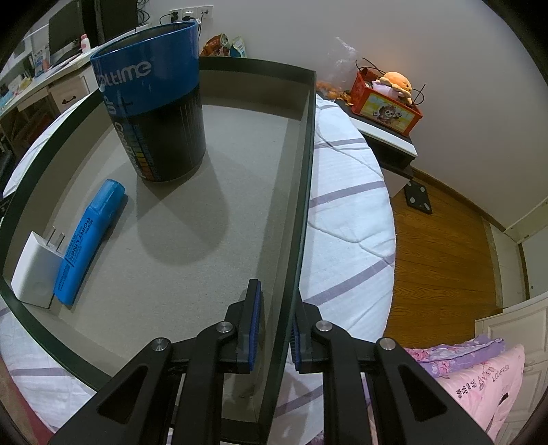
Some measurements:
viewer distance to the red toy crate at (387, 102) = 28.0 in.
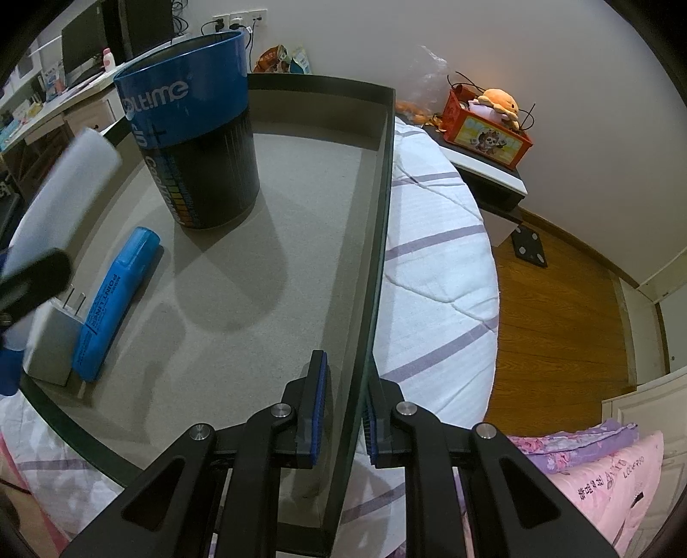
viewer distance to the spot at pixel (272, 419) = 2.9 in.
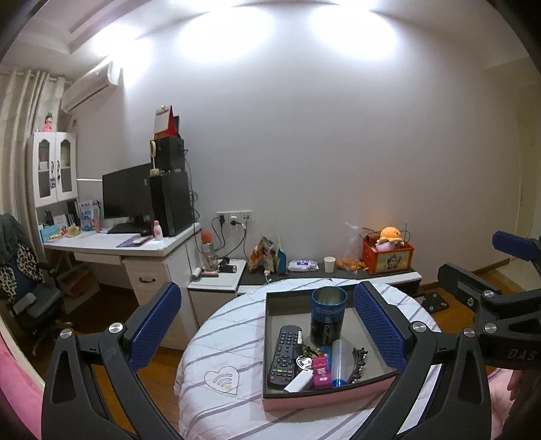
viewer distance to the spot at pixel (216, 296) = 45.2 in.
